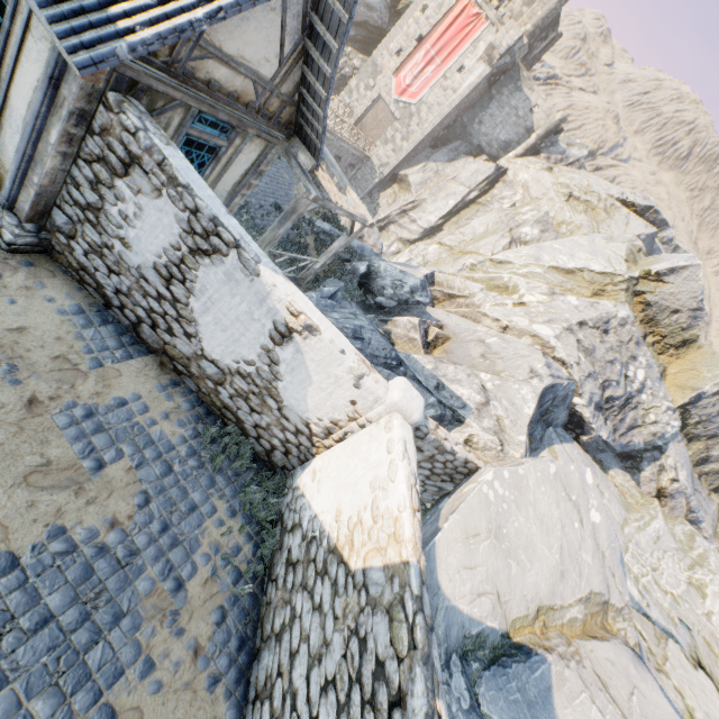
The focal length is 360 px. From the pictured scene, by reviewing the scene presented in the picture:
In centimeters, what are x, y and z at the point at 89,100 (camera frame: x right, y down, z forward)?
(-355, -340, 473)

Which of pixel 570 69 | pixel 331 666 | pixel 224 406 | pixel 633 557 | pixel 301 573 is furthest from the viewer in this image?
pixel 570 69

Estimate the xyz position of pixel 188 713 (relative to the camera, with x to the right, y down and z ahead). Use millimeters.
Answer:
(-2083, 4310, 4371)

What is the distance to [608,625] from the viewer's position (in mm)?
6348

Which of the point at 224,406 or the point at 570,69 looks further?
the point at 570,69

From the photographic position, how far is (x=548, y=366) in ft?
36.6

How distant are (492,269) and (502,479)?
19185 millimetres

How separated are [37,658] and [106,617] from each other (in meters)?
0.64

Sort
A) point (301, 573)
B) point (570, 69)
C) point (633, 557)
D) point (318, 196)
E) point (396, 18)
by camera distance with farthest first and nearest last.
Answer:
point (570, 69) > point (396, 18) > point (633, 557) > point (318, 196) > point (301, 573)

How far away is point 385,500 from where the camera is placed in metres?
5.00

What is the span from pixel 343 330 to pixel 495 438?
4507 millimetres

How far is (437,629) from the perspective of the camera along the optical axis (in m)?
4.71

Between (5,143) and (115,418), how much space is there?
14.1 ft

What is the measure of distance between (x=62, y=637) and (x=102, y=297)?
4.89 meters

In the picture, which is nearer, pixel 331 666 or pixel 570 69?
pixel 331 666

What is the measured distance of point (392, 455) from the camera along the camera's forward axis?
5.35m

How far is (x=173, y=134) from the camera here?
5.91 meters

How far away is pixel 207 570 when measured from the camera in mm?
5359

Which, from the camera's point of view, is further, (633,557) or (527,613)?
(633,557)

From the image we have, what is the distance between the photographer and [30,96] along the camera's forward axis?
476 cm

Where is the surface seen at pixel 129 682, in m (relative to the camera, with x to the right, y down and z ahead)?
(-2.65, 3.72, 4.14)

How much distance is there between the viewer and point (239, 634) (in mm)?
5230

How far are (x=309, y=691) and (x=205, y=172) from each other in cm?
850
